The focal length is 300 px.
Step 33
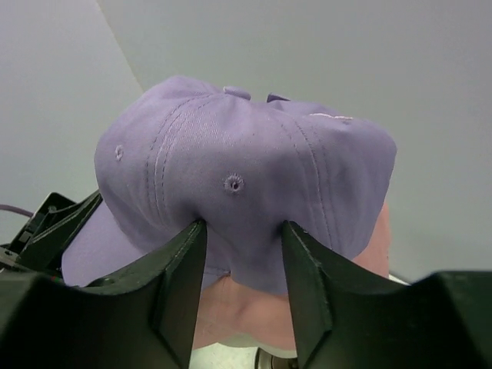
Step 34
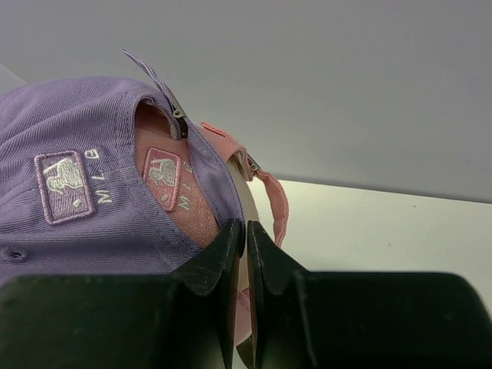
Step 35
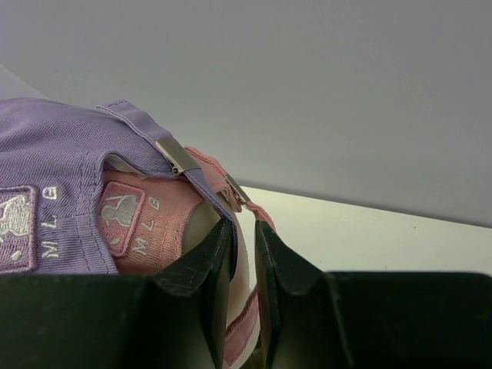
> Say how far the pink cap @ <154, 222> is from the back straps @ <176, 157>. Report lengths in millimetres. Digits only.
31
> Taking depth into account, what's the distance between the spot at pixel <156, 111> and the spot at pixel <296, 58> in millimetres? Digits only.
332
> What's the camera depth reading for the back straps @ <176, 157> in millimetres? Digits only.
135
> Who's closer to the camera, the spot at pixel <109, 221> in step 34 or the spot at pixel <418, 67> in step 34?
spot at pixel <109, 221> in step 34
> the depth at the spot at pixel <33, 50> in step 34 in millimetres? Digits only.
540
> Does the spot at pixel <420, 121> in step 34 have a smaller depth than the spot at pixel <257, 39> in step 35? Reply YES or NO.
NO.
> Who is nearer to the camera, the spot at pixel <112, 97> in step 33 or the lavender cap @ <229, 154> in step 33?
lavender cap @ <229, 154> in step 33
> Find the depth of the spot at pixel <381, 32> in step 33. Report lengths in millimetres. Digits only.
337
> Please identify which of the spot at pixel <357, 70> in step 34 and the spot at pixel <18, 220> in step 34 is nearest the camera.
spot at pixel <18, 220> in step 34
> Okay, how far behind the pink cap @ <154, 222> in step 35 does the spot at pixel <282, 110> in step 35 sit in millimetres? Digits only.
289
